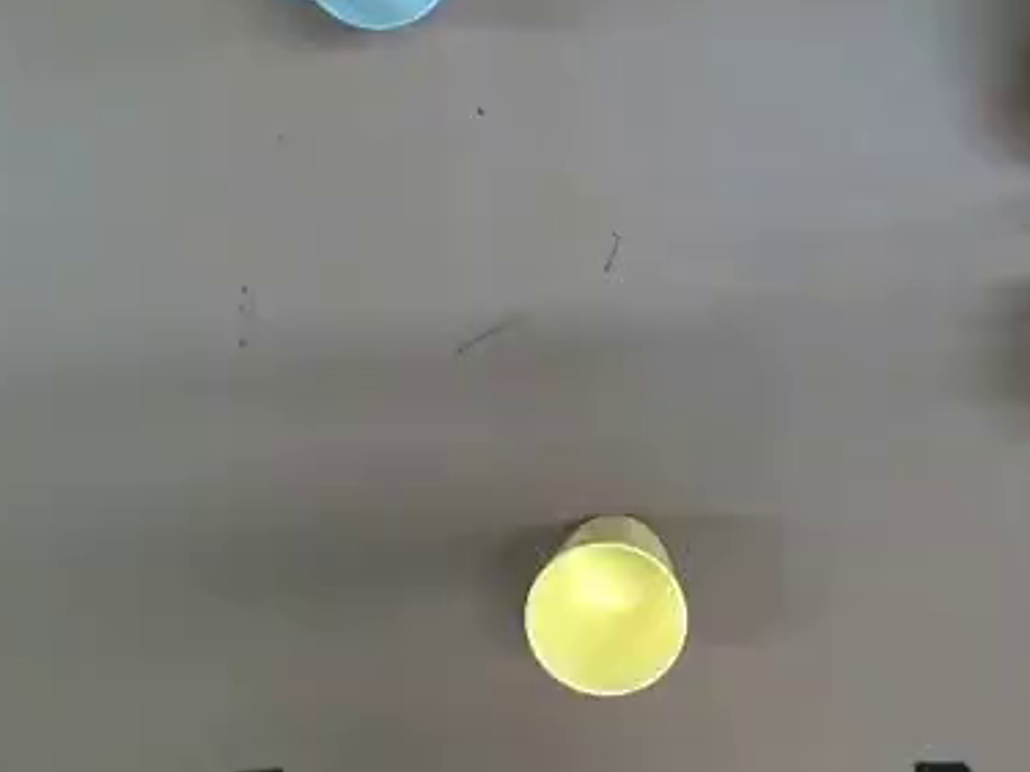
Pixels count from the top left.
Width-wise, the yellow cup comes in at 77 millimetres.
